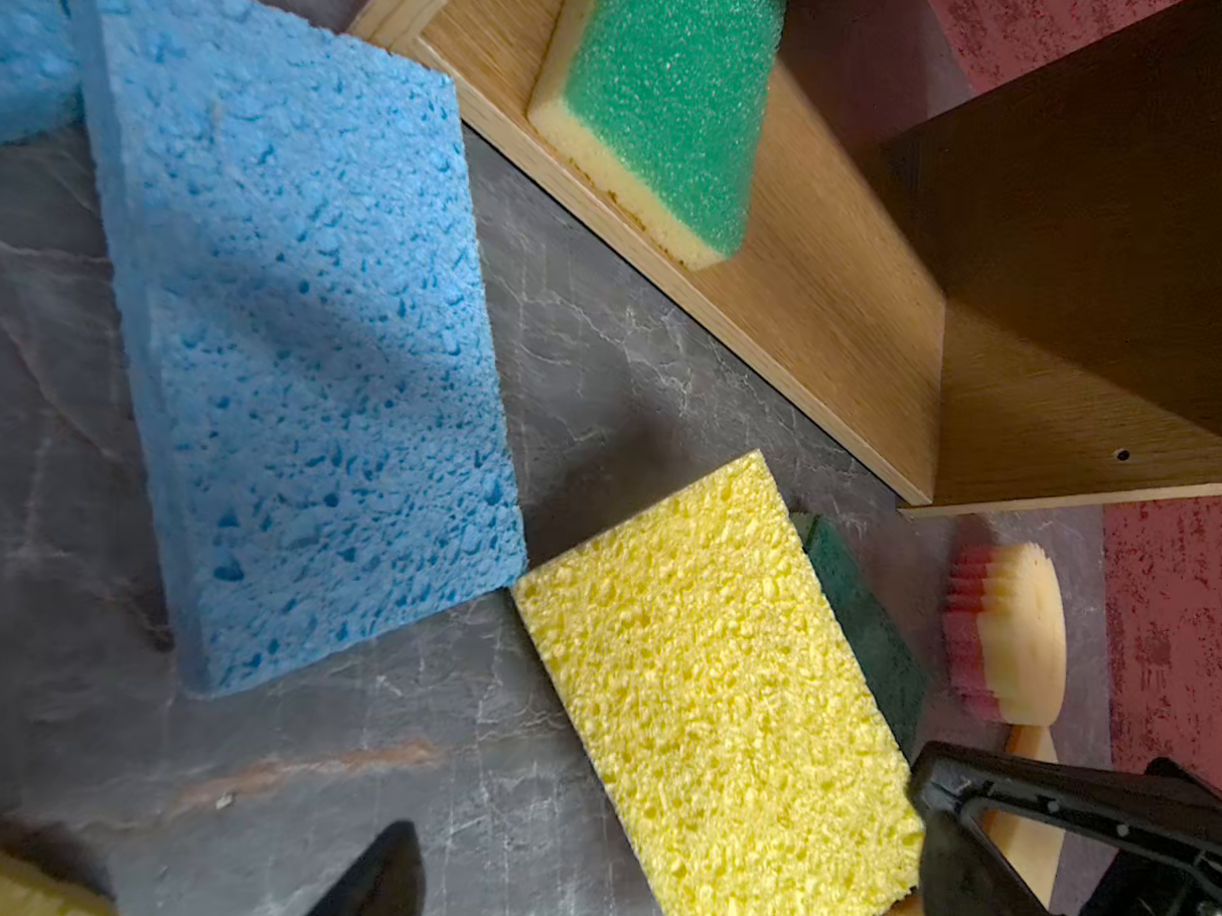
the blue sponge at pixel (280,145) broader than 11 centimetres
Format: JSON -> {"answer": false}
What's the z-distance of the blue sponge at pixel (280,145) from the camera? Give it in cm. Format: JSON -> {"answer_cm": 13.3}
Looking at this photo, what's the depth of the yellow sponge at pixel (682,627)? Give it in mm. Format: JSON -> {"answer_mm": 182}
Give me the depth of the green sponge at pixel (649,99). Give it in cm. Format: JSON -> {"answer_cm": 19.2}
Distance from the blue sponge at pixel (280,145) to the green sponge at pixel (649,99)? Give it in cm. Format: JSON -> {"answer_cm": 9.9}
